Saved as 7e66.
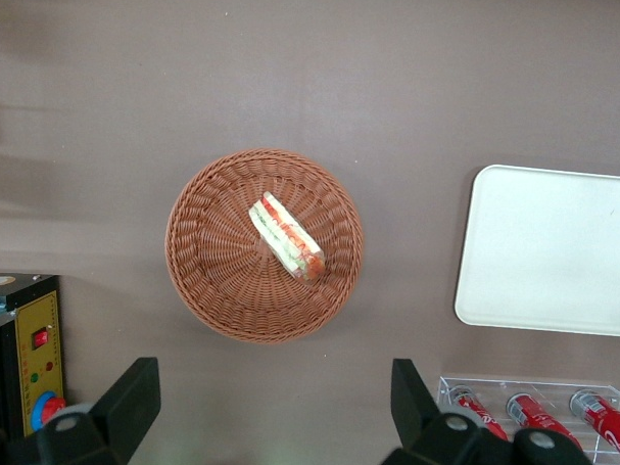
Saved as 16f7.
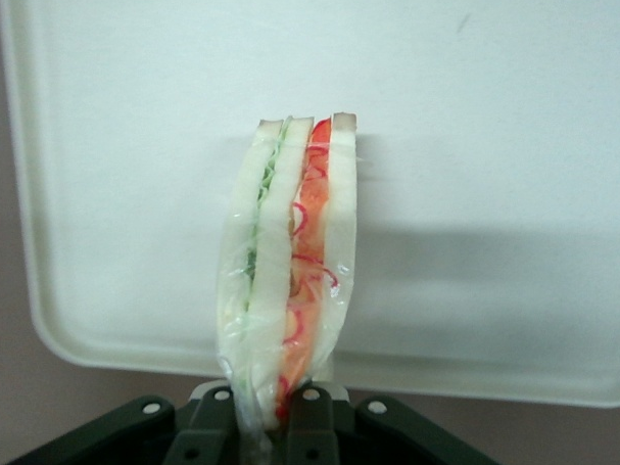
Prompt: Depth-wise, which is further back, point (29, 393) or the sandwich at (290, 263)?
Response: I'd go with point (29, 393).

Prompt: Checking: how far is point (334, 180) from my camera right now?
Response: Roughly 153 mm.

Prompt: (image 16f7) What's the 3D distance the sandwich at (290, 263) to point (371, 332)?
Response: It comes to 127 mm.

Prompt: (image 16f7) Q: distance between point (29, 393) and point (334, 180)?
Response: ~267 mm

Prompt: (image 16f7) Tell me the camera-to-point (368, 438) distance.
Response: About 103 mm.

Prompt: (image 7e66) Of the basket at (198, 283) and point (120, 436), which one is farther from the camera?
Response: It would be the basket at (198, 283).

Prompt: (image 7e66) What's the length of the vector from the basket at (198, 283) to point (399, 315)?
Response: Best guess: 332 mm.

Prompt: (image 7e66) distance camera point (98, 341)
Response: That's 654 mm.

